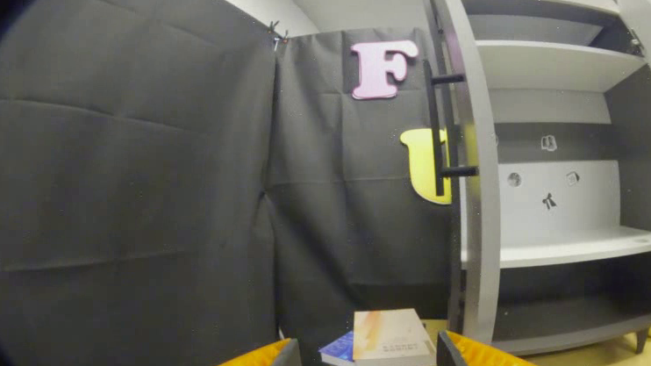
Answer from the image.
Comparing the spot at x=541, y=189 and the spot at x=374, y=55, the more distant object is the spot at x=374, y=55.
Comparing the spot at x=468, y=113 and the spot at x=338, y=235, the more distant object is the spot at x=338, y=235.
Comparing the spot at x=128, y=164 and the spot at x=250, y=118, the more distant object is the spot at x=250, y=118.
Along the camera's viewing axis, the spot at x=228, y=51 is 99.9 cm out.
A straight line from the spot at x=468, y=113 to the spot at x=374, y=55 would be 105.9 cm long.
